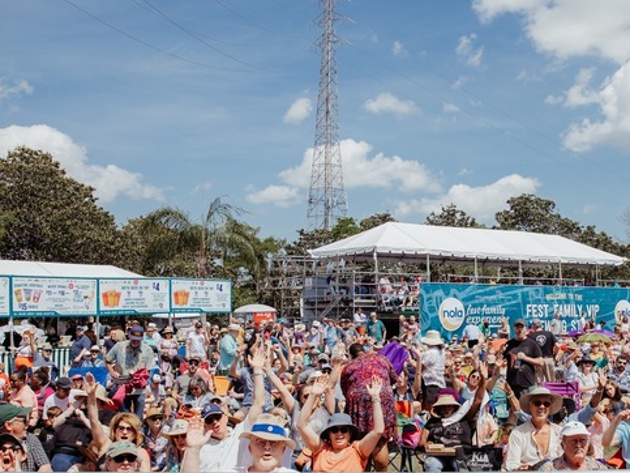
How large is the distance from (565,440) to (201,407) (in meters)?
3.82

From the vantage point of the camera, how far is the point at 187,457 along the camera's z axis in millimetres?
6036

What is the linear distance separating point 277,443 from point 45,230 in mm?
47816

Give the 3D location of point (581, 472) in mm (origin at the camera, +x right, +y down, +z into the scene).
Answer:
(1363, 1206, 4241)

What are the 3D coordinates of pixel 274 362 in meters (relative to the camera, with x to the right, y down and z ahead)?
(-0.60, 1.87, 12.30)

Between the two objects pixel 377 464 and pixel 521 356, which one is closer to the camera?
pixel 377 464

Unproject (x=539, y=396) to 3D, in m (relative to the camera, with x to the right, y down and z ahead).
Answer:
(1.80, 1.28, 6.64)

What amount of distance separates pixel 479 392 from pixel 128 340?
6918mm

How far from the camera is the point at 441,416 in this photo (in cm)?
801

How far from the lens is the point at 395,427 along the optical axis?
8.44m

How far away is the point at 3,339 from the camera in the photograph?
22.4 meters

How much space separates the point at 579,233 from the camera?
75.4 meters

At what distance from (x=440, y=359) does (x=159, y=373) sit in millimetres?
4609

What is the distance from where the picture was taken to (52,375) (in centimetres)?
1428

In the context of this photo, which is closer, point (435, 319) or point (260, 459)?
point (260, 459)

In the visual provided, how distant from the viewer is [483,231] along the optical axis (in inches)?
1435

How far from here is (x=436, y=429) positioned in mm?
7838

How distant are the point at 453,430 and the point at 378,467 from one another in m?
1.81

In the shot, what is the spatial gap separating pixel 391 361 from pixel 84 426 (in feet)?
19.9

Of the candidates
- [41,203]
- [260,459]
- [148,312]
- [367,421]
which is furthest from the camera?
[41,203]

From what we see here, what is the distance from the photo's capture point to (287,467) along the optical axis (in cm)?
594

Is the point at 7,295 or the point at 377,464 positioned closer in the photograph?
the point at 377,464

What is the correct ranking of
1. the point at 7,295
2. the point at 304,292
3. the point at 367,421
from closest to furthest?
1. the point at 367,421
2. the point at 7,295
3. the point at 304,292
